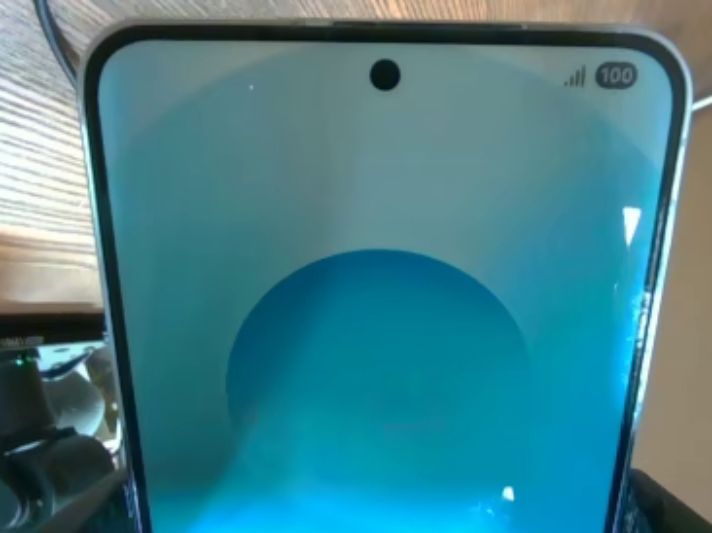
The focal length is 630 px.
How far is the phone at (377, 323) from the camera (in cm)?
8.1
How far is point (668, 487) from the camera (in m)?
0.830
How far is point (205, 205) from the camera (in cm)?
7.6
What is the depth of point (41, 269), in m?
0.406
